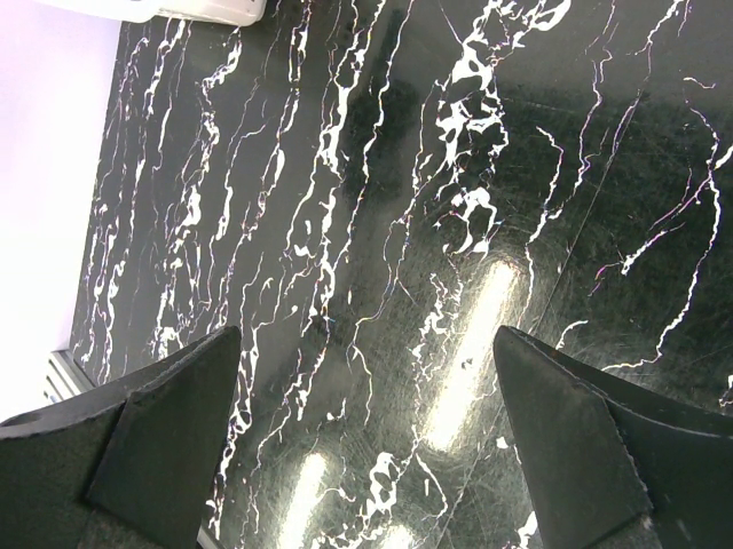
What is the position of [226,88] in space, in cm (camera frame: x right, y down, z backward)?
(-13.7, -18.1, -42.1)

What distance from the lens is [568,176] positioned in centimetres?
24.2

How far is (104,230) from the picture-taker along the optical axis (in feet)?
1.893

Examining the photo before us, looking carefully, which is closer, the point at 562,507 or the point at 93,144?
the point at 562,507

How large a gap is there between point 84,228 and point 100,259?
0.068 meters

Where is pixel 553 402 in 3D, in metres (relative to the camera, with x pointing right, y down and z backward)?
(0.042, 0.028, -0.101)

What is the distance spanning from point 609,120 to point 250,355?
0.327m

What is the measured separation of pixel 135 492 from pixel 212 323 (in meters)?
0.371

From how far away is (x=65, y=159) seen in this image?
58.9 cm

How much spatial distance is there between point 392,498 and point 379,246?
6.99 inches

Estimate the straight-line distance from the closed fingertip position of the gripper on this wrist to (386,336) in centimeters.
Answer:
16.8

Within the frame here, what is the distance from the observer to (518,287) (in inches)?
10.22

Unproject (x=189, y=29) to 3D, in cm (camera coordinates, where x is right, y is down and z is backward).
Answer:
(-18.7, -25.9, -45.8)

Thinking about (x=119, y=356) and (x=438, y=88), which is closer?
(x=438, y=88)

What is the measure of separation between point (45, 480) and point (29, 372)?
797 mm

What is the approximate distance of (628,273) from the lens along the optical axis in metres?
0.226

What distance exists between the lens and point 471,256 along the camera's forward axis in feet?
0.908

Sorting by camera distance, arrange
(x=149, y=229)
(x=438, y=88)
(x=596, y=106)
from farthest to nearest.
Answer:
(x=149, y=229)
(x=438, y=88)
(x=596, y=106)

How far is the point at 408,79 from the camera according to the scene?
0.303m

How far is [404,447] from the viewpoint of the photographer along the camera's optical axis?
0.307 m

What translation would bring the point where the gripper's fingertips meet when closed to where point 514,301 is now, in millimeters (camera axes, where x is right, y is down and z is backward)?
(85, -7, -112)

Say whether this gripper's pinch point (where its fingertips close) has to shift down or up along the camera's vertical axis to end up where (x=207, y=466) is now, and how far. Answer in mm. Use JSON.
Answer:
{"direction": "down", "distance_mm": 31}

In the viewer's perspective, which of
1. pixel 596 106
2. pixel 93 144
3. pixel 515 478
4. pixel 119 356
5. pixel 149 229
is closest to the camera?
pixel 596 106

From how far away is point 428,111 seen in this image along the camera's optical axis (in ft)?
0.962

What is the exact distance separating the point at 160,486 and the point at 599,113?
9.91 inches

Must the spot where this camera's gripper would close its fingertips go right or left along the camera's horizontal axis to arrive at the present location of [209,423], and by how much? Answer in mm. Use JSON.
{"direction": "left", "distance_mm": 42}

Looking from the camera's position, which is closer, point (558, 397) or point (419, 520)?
point (558, 397)
